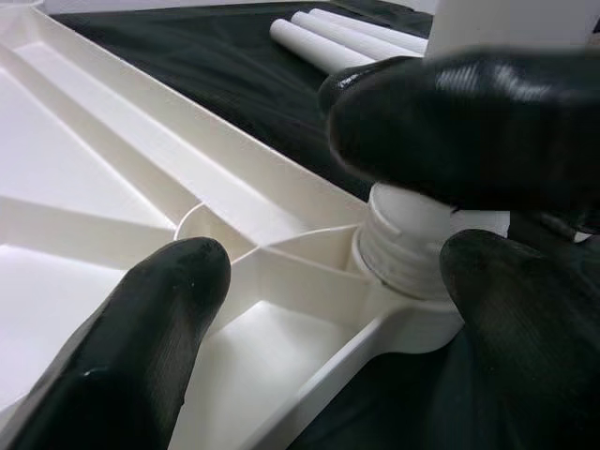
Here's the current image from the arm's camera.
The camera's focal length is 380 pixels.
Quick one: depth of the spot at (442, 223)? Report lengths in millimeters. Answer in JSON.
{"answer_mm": 109}

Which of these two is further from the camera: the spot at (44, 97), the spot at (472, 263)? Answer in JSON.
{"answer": "spot at (44, 97)"}

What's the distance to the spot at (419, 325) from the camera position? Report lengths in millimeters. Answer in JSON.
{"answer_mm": 126}

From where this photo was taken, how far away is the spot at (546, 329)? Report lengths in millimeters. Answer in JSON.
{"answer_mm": 63}

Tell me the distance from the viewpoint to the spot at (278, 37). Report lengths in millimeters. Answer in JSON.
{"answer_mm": 385}

